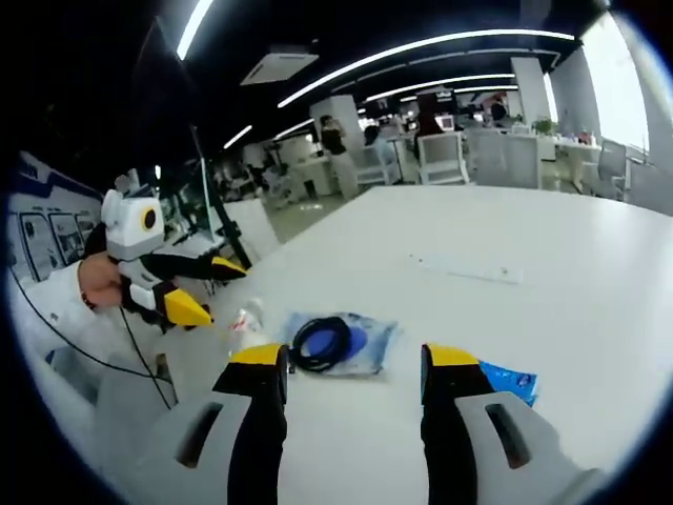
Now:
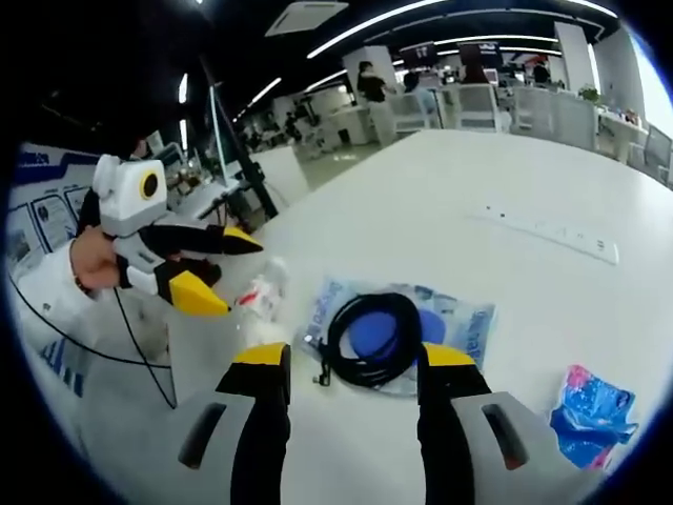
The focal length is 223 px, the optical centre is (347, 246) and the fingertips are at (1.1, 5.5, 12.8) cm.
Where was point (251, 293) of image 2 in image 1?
[239, 321]
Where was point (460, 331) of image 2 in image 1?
[376, 338]
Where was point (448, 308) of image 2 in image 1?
[369, 325]
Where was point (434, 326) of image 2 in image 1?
[359, 336]
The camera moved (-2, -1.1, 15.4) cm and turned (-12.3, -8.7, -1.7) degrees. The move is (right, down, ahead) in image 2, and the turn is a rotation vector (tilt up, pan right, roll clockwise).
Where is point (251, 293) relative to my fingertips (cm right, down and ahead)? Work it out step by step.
Same point in image 1: (239, 321)
Lens distortion: too large to triangulate
Estimated depth ≈ 27.8 cm
Right of the camera ≈ -13.0 cm
Down from the camera ≈ 6.3 cm
Offset = (right, down, depth) − fingertips = (-13.0, 6.3, 27.8) − (1.1, 5.5, 12.8) = (-14.1, 0.8, 15.0) cm
If I closed now, would that point be between the fingertips? no
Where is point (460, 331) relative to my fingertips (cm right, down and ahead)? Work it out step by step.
Same point in image 1: (376, 338)
Lens distortion: too large to triangulate
Estimated depth ≈ 19.3 cm
Right of the camera ≈ 11.4 cm
Down from the camera ≈ 8.6 cm
Offset = (right, down, depth) − fingertips = (11.4, 8.6, 19.3) − (1.1, 5.5, 12.8) = (10.3, 3.1, 6.5) cm
If I closed now, would that point be between the fingertips? no
